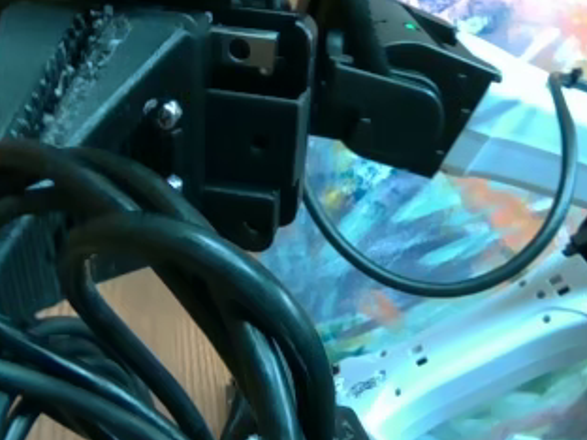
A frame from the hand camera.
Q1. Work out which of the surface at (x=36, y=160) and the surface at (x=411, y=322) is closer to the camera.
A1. the surface at (x=36, y=160)

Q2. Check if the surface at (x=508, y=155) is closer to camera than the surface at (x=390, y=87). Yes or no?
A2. no

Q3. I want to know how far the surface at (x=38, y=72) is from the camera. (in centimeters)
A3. 14.0 cm

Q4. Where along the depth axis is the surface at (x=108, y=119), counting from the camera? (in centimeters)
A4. 13.3 cm

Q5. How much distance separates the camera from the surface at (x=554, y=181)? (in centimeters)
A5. 31.3 cm

